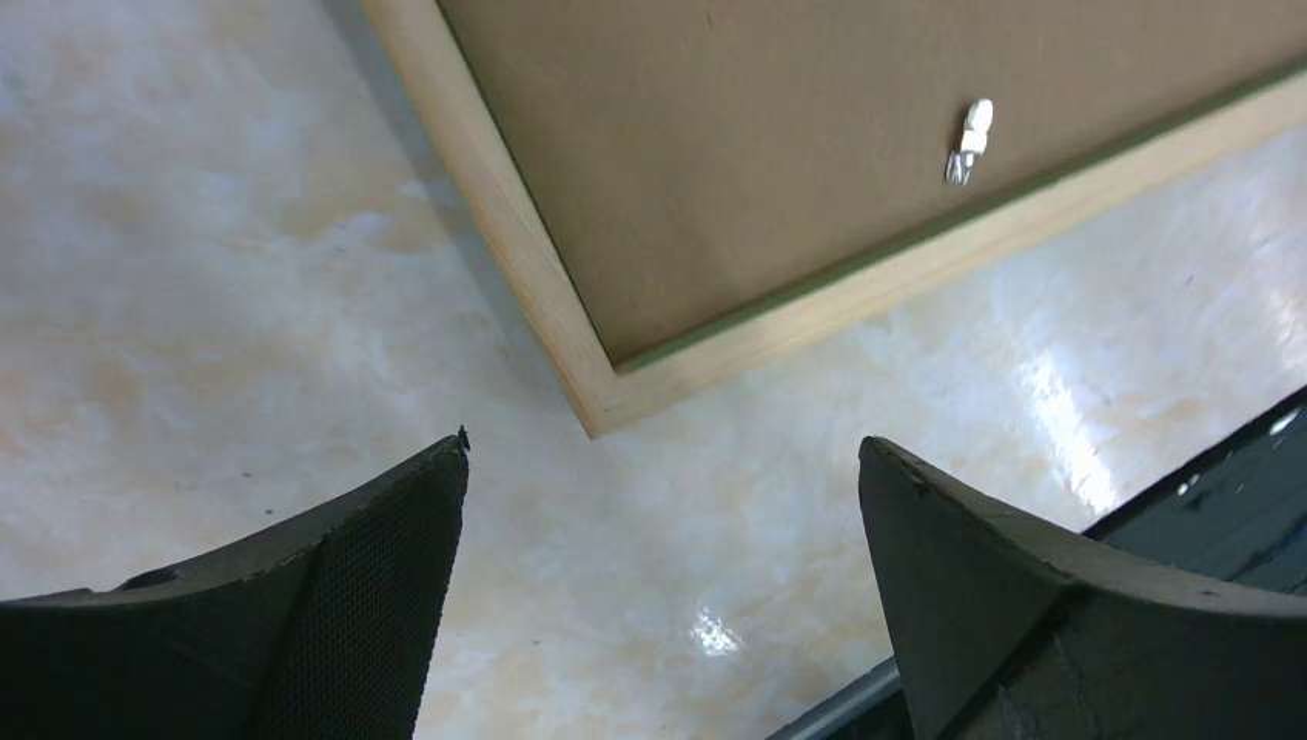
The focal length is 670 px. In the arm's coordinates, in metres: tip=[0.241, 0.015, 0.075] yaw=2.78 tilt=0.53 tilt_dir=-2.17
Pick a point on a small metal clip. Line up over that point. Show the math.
Small metal clip: at (977, 122)
Where the gripper would land: (642, 378)
Gap right in the picture ≈ 0.101 m
Gap up in the picture ≈ 0.070 m
Picture right, in the arm's axes = (cos(yaw), sin(yaw)) = (cos(2.78), sin(2.78)) = (-0.935, 0.354)
Picture up, in the arm's axes = (-sin(yaw), cos(yaw)) = (-0.354, -0.935)
Move = gap right * picture right + gap up * picture up = 0.101 * (-0.935, 0.354) + 0.070 * (-0.354, -0.935) = (-0.119, -0.030) m
New position = tip + move = (0.241, 0.015) + (-0.119, -0.030) = (0.122, -0.015) m
Distance to move = sqrt((-0.119)^2 + (-0.030)^2) = 0.123 m
Lined up already (within 0.02 m)? 0.123 >= 0.02, so no
